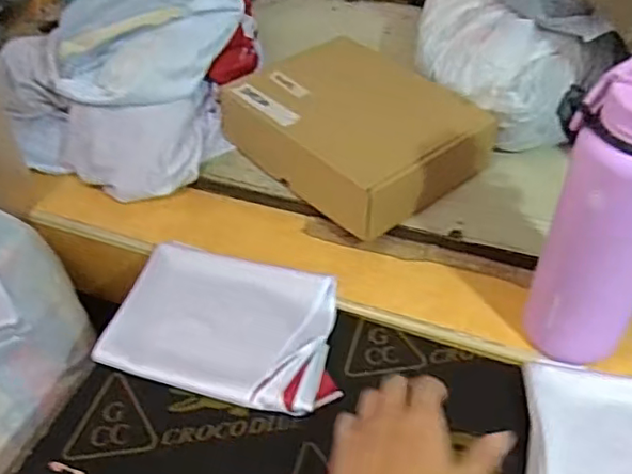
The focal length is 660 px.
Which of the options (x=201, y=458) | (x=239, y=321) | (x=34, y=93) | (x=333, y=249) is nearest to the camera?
(x=201, y=458)

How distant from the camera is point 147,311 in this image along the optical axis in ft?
2.12

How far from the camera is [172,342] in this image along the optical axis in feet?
2.08

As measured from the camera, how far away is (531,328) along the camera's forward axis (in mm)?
614

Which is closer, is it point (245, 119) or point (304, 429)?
point (304, 429)

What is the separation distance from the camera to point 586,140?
0.49 m

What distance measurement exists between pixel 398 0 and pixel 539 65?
0.47 m

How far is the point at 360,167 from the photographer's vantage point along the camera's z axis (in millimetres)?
678

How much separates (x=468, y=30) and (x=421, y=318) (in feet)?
1.17

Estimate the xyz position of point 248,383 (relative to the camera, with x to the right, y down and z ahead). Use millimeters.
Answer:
(-65, 141, 631)

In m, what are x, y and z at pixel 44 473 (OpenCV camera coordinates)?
(-0.228, 0.199, 0.553)

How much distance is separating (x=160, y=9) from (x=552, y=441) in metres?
0.66

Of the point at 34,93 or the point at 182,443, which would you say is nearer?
the point at 182,443

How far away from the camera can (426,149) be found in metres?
0.70

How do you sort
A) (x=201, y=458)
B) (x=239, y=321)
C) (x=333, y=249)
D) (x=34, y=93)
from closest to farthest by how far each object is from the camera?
(x=201, y=458) → (x=239, y=321) → (x=333, y=249) → (x=34, y=93)

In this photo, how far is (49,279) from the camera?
0.73m

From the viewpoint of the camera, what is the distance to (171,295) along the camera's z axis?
65.7cm

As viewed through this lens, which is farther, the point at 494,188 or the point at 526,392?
the point at 494,188

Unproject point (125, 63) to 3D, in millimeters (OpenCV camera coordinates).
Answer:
(-231, -211, 799)

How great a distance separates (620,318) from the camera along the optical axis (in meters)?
0.57

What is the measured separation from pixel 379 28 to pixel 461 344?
0.59 m

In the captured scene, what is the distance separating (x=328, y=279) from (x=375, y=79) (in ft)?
0.85

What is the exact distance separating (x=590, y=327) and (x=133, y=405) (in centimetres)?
41.5
